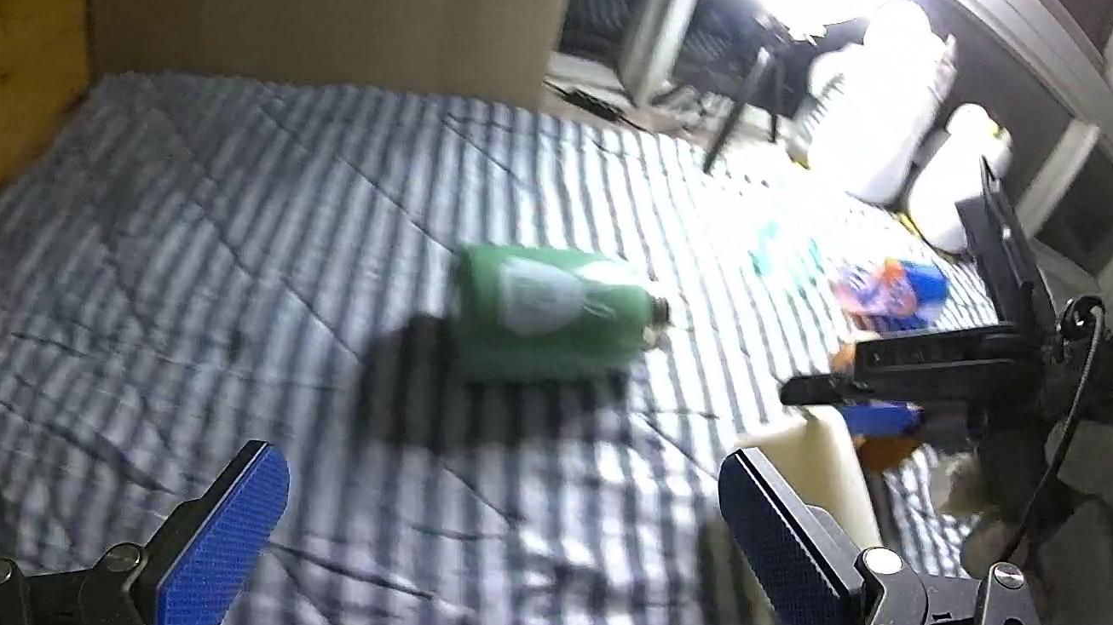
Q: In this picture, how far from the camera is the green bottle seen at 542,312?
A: 26.4 centimeters
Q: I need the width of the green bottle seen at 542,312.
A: 7.1 centimeters
